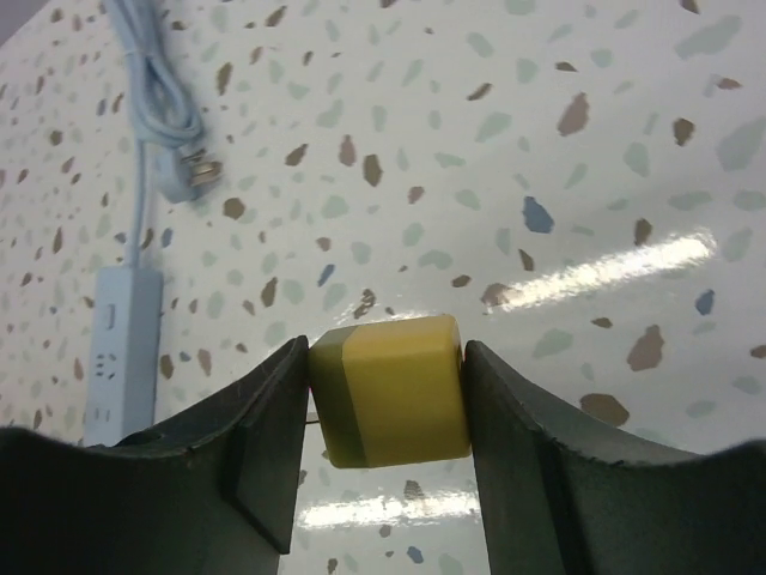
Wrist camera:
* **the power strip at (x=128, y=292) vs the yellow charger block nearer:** The yellow charger block
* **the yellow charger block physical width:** 42 mm
